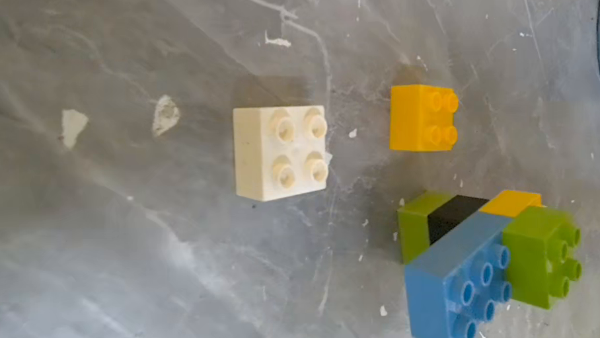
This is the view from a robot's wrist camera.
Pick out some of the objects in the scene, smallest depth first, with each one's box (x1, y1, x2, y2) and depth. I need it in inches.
1. white toy block: [233, 106, 328, 201], 6.4 in
2. green toy block: [502, 206, 582, 309], 7.4 in
3. orange toy block: [390, 85, 459, 151], 8.7 in
4. orange toy block: [480, 190, 543, 218], 8.9 in
5. green toy block: [397, 191, 454, 265], 9.3 in

